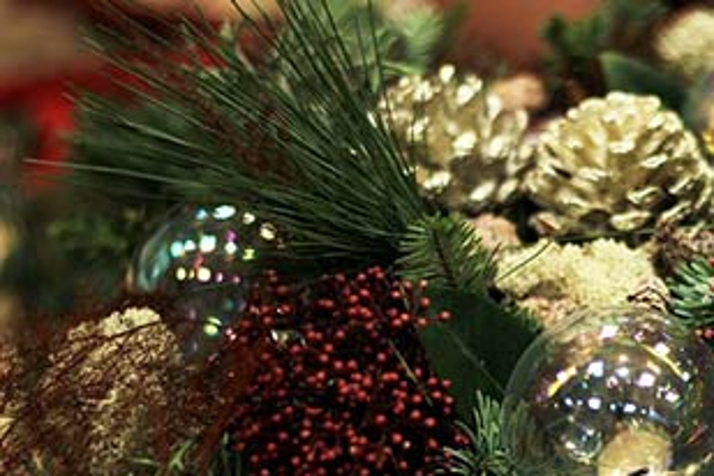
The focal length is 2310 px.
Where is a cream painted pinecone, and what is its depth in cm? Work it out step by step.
Position in the image: (618, 169)
Opposite edges: (525, 181), (705, 160)
Span in the image = √((705 - 525)² + (181 - 160)²) = 181 px
True span ≈ 5.7 cm
Distance from the camera = focal length · true span / span in the image = 2310 · 5.7 / 181 = 72.7 cm
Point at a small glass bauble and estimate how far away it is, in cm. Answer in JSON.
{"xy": [618, 419], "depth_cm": 60.7}
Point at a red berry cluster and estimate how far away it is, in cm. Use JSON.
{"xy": [345, 419], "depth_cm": 62.2}
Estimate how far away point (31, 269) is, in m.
0.909
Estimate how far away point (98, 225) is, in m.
0.836
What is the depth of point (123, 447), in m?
0.650
